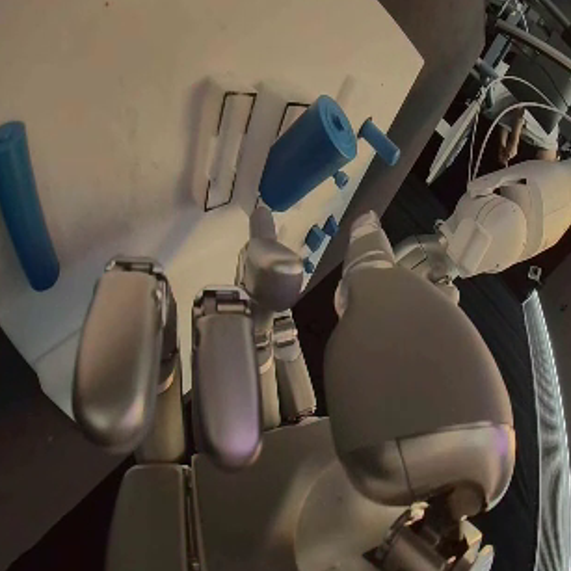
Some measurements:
Give the pixel coordinates of a blue cylinder. <309, 153>
What's the depth to the spot at <198, 45>? In meters, please. Answer in a sentence. The camera is separated from the spot at <198, 45> by 0.075 metres.
Is the spot at <192, 257> or is the spot at <192, 170> the farther one from the camera? Answer in a sentence. Of the spot at <192, 257> and the spot at <192, 170>, the more remote from the camera is the spot at <192, 257>.
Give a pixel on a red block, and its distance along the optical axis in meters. No red block in view, so I can't say.
